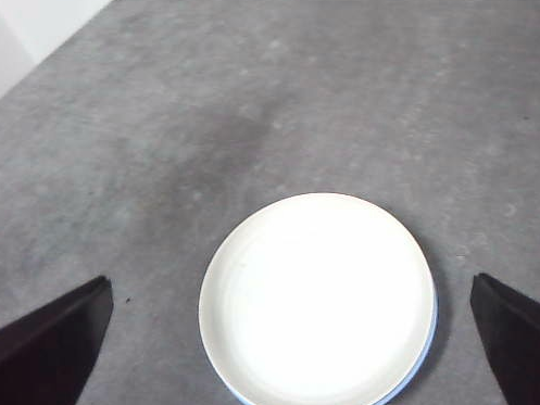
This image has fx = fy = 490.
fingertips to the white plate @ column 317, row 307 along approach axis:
26.0cm
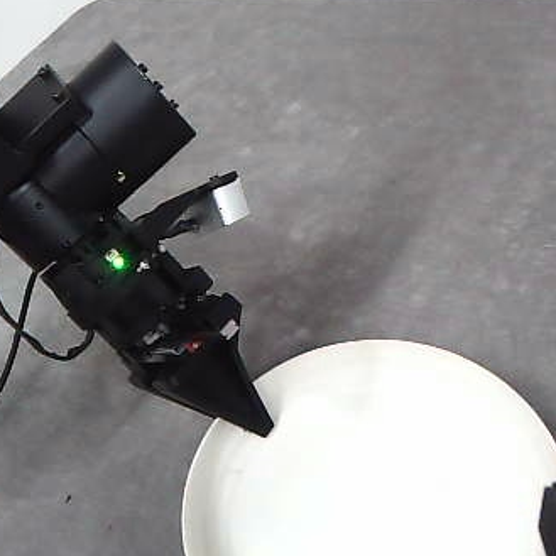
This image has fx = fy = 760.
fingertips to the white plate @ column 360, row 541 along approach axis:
24.9cm
